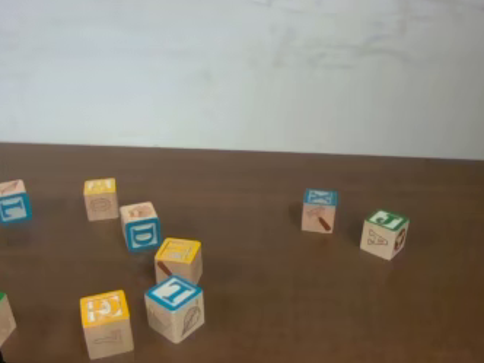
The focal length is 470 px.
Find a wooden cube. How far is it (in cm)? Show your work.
Pixel: (104, 308)
Edge pixels: (101, 295), (113, 355)
Apparent size = √((113 − 101)² + (355 − 295)²) = 61 px
Actual size ≈ 4.2 cm
Distance = focal length × actual size / apparent size = 470 × 4.2 / 61 = 32.4 cm
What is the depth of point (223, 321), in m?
0.356
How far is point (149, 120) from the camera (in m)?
0.636
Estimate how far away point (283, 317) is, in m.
0.362
